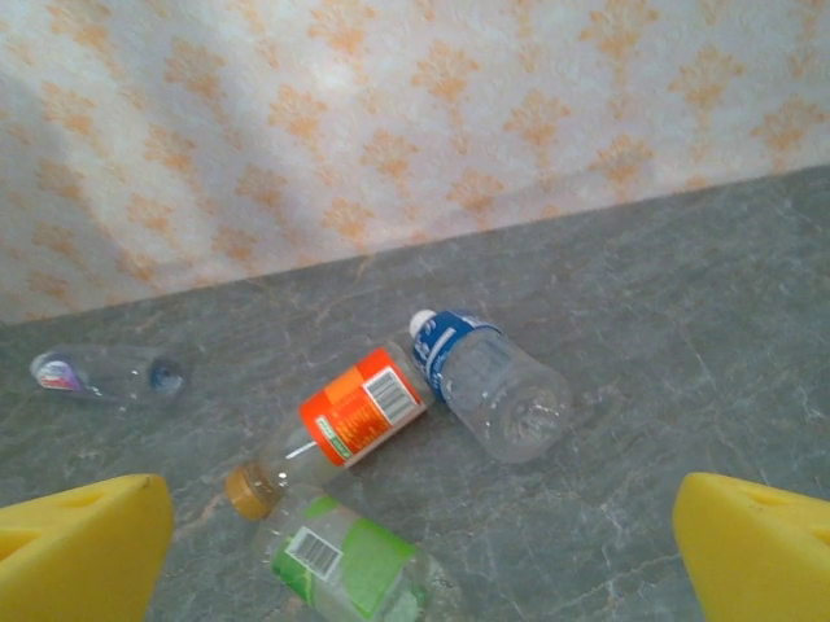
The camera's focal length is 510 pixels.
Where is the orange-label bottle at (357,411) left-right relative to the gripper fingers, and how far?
0.044m left, roughly.

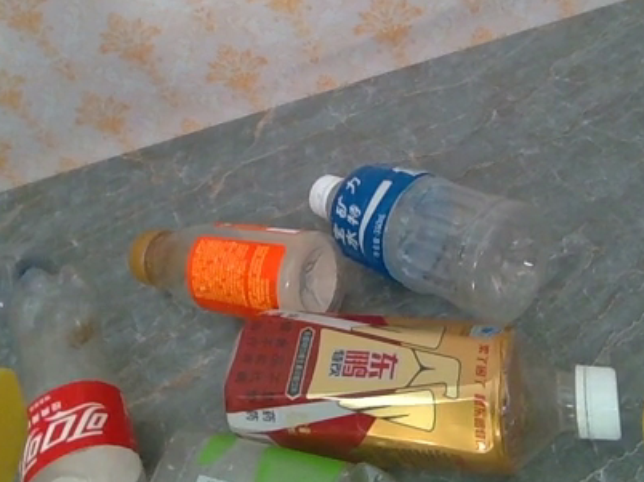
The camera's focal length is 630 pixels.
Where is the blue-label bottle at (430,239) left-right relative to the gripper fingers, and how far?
0.051m right, roughly.

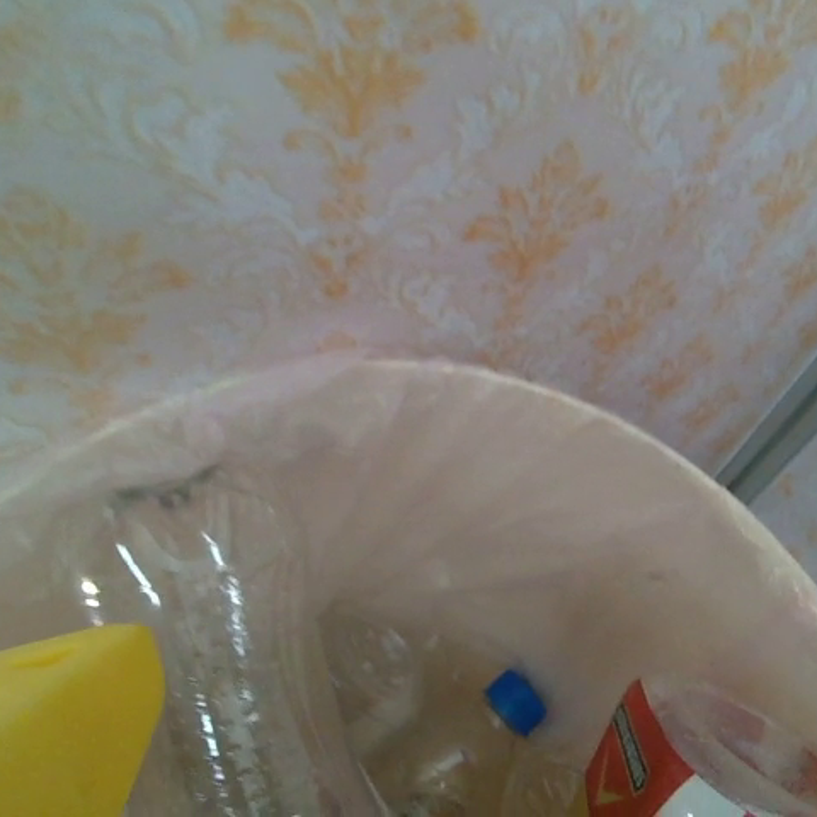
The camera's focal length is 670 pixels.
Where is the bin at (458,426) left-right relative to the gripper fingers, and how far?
0.013m left, roughly.

